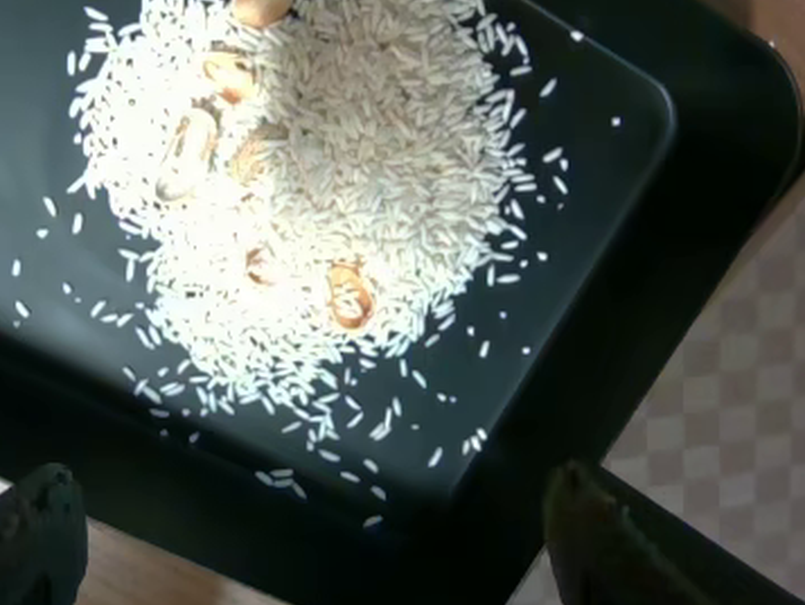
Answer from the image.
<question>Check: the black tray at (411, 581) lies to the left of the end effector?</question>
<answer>No.</answer>
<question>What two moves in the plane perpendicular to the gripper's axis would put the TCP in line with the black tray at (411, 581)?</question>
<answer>Move 0.03m to the right and 0.12m down.</answer>
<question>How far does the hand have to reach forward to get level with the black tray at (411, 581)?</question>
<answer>0.09m more.</answer>
